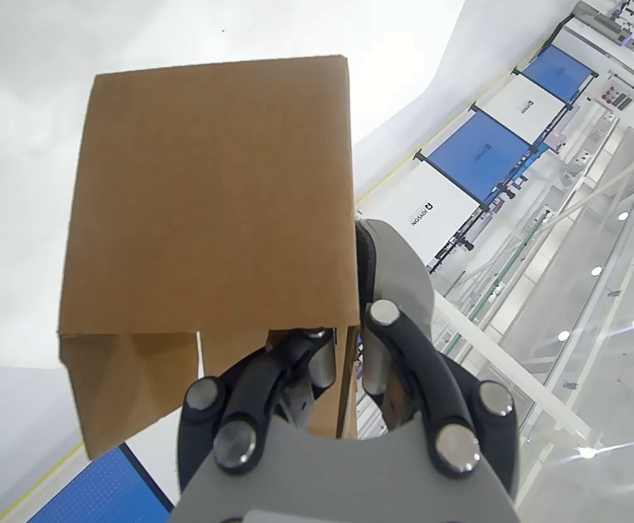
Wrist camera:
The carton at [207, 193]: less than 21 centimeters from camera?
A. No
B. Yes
B. Yes

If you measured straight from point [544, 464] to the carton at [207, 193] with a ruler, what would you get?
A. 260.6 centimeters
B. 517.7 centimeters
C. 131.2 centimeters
B. 517.7 centimeters

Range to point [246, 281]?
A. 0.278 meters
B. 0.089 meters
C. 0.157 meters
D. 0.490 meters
B. 0.089 meters

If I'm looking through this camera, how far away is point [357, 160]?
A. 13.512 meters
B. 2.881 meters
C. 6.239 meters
B. 2.881 meters

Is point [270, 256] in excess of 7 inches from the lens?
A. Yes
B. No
B. No

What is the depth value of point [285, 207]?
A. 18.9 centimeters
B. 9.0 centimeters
B. 9.0 centimeters

